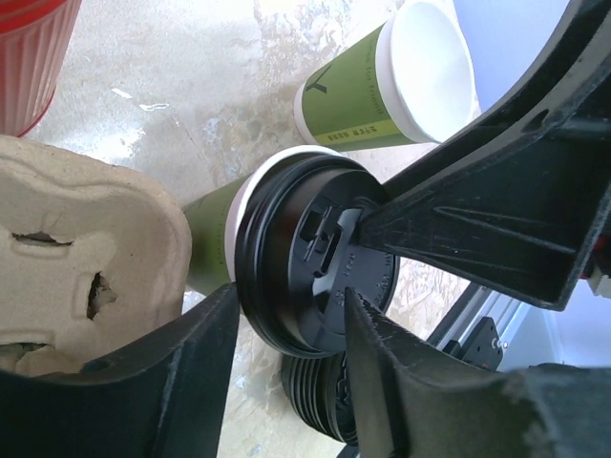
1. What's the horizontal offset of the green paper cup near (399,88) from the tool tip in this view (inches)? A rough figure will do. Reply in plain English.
For the fingers to line up with the green paper cup near (399,88), the hand should shift 2 inches right.
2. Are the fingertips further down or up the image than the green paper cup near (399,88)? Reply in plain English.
In the image, the fingertips appear further down.
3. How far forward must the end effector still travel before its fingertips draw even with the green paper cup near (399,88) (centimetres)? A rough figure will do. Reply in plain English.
To be level with the green paper cup near (399,88), the gripper must still advance 11 centimetres.
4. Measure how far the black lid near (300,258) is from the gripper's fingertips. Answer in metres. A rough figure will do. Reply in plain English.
Straight-line range from the fingertips to the black lid near (300,258): 0.02 metres.
